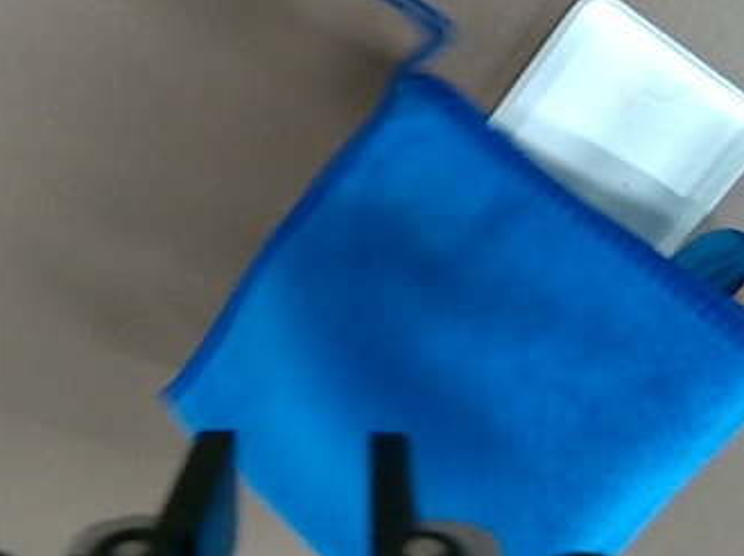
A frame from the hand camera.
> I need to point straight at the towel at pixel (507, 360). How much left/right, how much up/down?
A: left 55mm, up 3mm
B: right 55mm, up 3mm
B
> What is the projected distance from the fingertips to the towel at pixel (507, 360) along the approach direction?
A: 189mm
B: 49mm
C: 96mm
C
